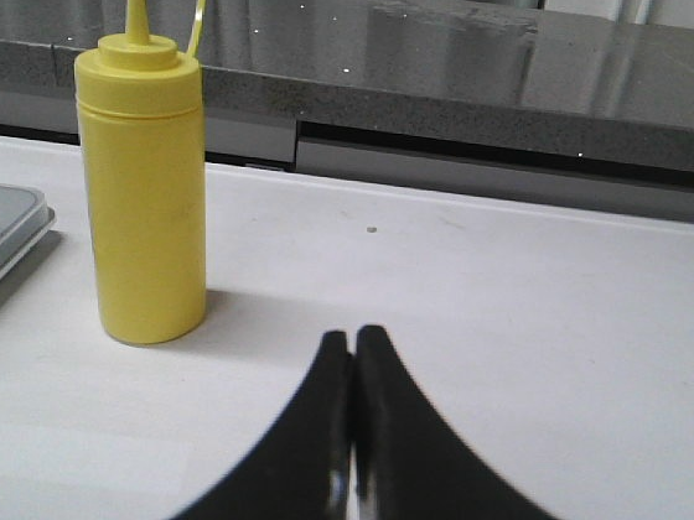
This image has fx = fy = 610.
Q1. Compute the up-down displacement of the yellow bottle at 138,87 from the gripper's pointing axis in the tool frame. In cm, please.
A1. up 2.3cm

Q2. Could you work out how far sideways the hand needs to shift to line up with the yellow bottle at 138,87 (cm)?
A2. left 10.6cm

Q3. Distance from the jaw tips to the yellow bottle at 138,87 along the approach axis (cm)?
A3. about 19.4cm

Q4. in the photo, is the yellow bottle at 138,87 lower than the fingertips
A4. no

